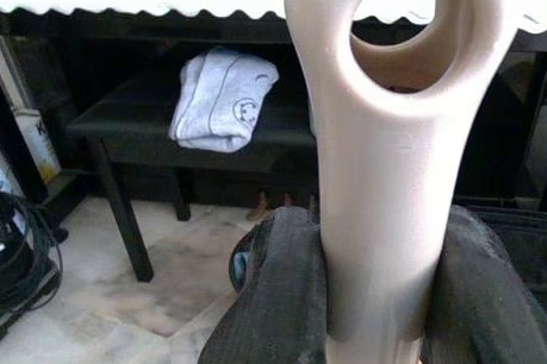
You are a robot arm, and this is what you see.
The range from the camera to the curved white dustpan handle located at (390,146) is 2.5 in.
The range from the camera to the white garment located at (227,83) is 35.2 in.
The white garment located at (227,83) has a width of 5.8 in.
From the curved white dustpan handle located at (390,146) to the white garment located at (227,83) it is 34.9 in.
